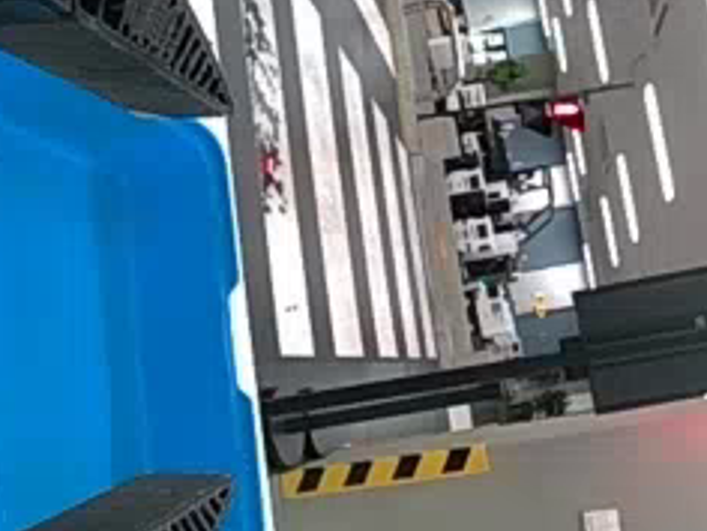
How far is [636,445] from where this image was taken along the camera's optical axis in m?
2.167

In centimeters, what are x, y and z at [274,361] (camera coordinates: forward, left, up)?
(269.4, 30.6, -38.7)

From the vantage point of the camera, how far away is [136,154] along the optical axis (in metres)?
0.510

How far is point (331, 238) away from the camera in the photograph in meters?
3.738

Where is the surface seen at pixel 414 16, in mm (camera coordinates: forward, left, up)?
(7053, -678, 2666)

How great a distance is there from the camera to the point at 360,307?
4.104m

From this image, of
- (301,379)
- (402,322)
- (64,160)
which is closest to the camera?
(64,160)

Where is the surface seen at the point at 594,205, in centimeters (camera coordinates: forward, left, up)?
(653.0, -252.1, 63.5)

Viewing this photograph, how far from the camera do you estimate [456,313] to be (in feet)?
23.560

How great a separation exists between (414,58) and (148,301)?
700.6cm

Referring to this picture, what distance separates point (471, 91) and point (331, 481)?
5353 mm

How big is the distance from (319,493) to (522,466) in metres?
0.775

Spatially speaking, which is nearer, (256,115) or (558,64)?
(256,115)

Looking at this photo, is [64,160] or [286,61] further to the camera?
[286,61]

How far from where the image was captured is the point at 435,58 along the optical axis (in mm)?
7011

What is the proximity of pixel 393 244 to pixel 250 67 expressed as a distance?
2.598 metres

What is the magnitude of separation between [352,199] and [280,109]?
113.8 cm

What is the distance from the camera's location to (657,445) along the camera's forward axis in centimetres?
214.6

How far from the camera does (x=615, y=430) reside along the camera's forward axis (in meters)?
2.197

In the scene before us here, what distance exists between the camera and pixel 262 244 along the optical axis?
9.183 feet

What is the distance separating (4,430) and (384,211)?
4.906 metres

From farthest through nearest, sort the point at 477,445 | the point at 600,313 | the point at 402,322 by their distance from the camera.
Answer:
the point at 402,322, the point at 477,445, the point at 600,313

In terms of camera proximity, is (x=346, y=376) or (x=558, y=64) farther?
(x=558, y=64)
